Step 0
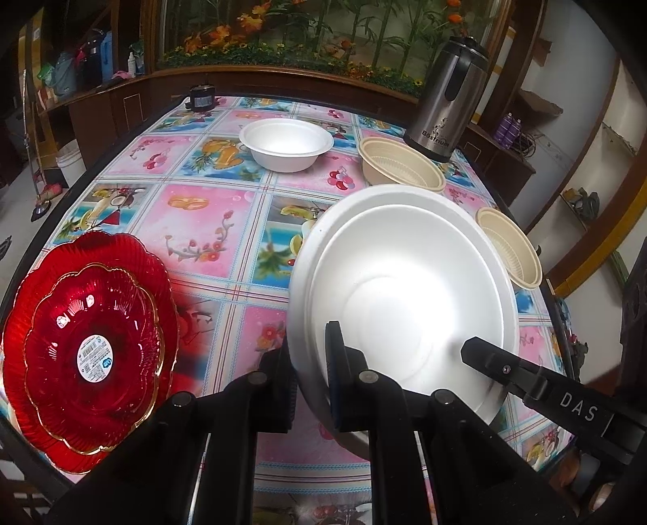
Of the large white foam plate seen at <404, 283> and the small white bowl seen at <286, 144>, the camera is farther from the small white bowl.
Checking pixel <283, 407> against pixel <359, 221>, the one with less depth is pixel <283, 407>.
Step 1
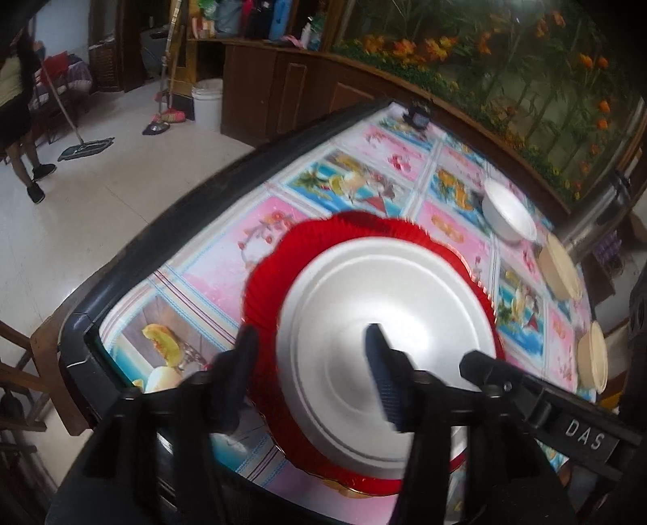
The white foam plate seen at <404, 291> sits one hundred seventy-one millimetres from the camera.
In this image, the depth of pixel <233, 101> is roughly one thousand three hundred thirty-two millimetres.
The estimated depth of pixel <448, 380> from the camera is one hundred forty-three millimetres.
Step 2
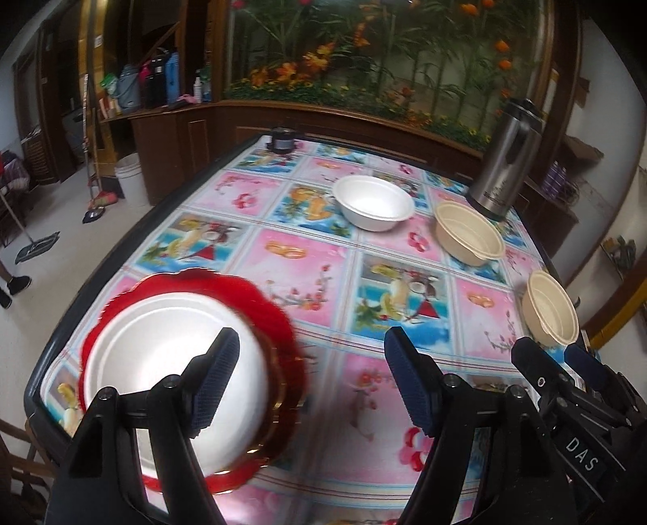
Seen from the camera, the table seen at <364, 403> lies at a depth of two hundred one millimetres.
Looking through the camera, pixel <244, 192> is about four hundred twenty-one millimetres away.
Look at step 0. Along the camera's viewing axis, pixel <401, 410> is sixty-one millimetres out.
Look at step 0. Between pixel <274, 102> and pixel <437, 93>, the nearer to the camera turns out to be pixel <437, 93>.
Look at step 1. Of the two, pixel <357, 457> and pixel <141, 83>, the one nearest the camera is pixel <357, 457>.
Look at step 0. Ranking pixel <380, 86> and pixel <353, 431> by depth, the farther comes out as pixel <380, 86>.
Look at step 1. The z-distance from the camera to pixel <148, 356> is one hundred thirty-seven millimetres.
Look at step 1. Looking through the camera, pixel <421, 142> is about four hundred forty millimetres away.
